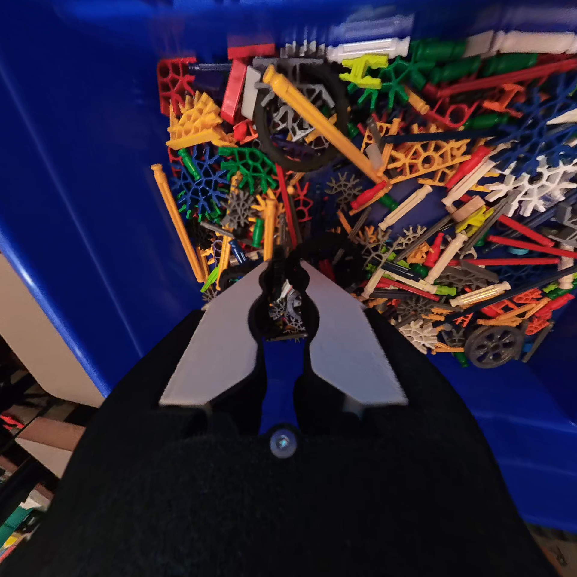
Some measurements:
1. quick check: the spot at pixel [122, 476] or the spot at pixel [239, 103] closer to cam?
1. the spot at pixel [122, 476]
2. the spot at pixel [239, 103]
1
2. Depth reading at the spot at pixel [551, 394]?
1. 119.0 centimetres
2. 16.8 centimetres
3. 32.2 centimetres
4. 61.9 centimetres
2
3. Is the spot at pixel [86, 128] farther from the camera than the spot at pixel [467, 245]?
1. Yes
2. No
2
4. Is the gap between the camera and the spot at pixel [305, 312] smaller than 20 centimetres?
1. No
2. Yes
2
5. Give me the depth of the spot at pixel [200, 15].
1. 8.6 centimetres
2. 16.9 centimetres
1
